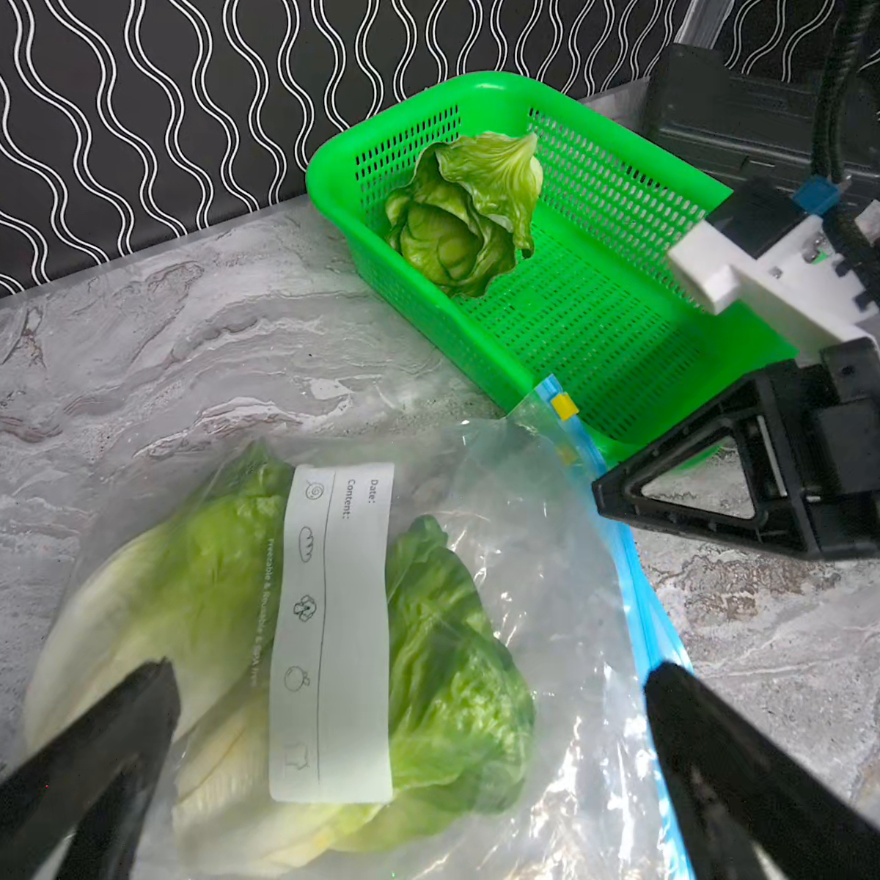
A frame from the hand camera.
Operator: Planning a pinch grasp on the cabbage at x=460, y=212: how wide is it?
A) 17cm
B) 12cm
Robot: B)
